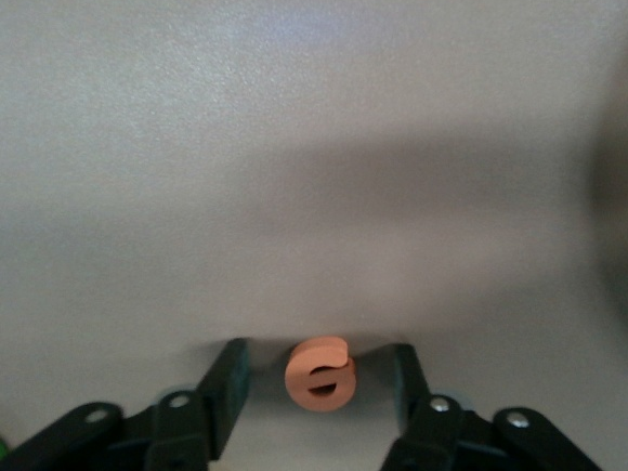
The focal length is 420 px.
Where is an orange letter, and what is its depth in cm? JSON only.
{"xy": [321, 370], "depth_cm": 14.9}
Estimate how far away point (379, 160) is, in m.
0.138
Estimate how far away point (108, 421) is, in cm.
10.5
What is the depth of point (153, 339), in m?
0.155
